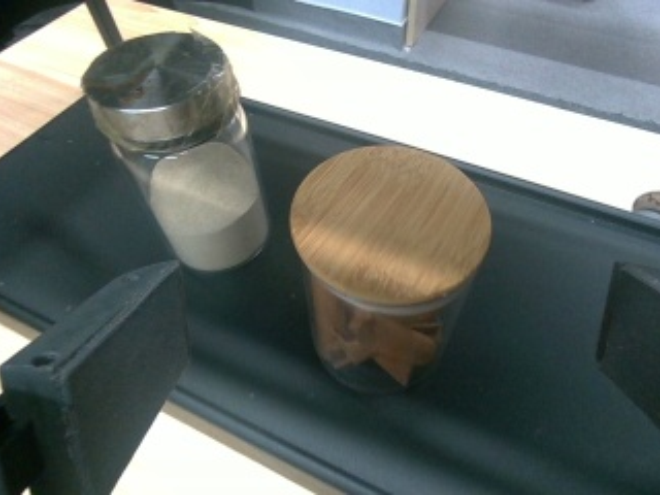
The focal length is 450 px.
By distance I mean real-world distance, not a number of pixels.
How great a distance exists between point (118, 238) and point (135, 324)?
0.207 metres

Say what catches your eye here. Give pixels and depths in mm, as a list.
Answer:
- black rack [553,411]: 195 mm
- metal lid [161,89]: 168 mm
- wooden lid [390,221]: 150 mm

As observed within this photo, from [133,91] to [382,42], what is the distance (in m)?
1.350

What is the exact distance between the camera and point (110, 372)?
68 millimetres

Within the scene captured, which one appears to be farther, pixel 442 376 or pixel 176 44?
pixel 442 376

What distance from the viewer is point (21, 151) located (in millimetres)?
306

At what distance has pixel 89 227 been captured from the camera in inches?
10.48

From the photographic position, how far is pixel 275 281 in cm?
24.1

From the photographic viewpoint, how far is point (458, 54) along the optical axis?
1310mm

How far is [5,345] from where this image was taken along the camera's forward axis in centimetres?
23.8

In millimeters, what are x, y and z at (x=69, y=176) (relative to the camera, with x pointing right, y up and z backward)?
(-165, 45, -291)

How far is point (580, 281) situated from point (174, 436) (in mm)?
218

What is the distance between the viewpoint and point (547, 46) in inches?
52.07

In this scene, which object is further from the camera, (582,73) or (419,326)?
(582,73)

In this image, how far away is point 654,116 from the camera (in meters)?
1.148

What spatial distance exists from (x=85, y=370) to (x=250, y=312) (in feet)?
0.554

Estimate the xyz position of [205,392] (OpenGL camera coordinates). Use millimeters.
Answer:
(-56, -66, -205)

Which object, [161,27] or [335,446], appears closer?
[335,446]
